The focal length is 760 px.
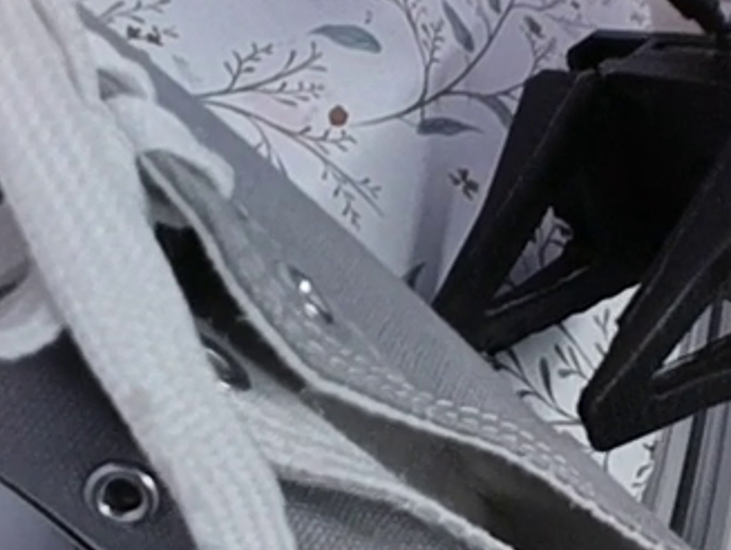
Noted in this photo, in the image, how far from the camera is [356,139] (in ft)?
0.66

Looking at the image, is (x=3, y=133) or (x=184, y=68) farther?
(x=184, y=68)

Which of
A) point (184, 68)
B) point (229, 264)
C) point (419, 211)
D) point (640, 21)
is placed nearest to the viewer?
point (229, 264)

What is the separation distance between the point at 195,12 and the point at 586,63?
0.355 ft

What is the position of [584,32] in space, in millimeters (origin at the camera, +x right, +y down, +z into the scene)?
(105, -114, 340)

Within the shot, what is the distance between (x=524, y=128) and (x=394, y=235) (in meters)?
0.04

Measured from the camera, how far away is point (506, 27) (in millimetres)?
288

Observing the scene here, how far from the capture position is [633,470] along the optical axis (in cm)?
21.2

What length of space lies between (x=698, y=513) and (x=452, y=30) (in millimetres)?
184

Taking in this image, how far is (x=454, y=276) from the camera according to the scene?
7.05 inches

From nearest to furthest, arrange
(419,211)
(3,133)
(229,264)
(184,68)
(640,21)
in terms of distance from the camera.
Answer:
1. (3,133)
2. (229,264)
3. (184,68)
4. (419,211)
5. (640,21)

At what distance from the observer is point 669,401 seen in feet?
0.48

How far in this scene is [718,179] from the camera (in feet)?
0.47

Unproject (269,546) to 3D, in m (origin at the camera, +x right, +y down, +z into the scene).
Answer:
(-0.009, 0.026, 0.069)

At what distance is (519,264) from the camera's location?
0.22 meters

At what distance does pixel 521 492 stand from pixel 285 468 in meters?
0.04

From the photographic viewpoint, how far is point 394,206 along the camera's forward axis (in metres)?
0.20

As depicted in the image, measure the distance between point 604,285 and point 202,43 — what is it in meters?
0.13

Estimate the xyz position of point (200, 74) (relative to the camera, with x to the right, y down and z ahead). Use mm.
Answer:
(-39, -49, 177)

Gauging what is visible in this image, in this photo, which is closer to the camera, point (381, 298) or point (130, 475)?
point (130, 475)

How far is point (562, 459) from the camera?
101mm

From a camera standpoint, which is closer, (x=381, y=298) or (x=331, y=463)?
(x=331, y=463)

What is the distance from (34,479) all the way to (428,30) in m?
0.21
